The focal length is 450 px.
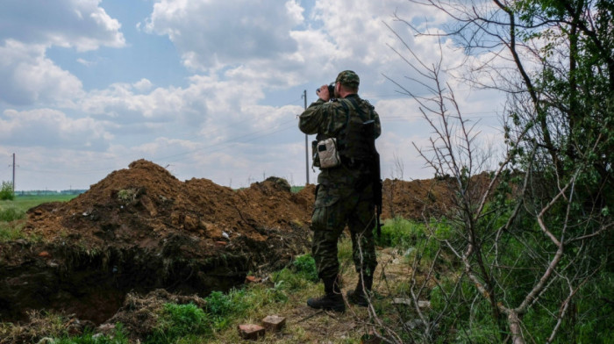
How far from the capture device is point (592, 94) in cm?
445

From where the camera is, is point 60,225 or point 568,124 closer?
point 568,124

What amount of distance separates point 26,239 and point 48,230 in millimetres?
348

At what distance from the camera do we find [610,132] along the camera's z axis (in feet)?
12.2

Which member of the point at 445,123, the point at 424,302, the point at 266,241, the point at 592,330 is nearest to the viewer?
the point at 445,123

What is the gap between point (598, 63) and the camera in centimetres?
438

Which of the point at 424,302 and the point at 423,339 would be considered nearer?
the point at 423,339

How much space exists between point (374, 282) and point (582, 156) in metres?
2.47

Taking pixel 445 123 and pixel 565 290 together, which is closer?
pixel 445 123

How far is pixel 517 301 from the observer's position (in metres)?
4.04

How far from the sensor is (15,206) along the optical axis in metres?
8.52

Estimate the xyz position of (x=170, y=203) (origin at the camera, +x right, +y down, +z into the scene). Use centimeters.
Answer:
(-233, 53, 771)

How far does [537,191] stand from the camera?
4.88 metres

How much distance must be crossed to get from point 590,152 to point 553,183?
1444 millimetres

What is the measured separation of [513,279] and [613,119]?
65.0 inches

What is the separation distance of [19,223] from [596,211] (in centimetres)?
755

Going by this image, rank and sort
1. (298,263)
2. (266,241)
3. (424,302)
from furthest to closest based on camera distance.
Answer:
(266,241) > (298,263) > (424,302)

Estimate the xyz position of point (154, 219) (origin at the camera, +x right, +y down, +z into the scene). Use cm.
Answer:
(-240, 75, 712)

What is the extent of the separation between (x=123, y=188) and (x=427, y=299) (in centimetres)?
555

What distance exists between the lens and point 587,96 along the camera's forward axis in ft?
14.4

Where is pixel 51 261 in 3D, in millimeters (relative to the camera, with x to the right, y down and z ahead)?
(-3417, 1202, 6043)

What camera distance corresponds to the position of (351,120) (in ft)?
14.3

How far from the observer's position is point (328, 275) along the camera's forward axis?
438 centimetres
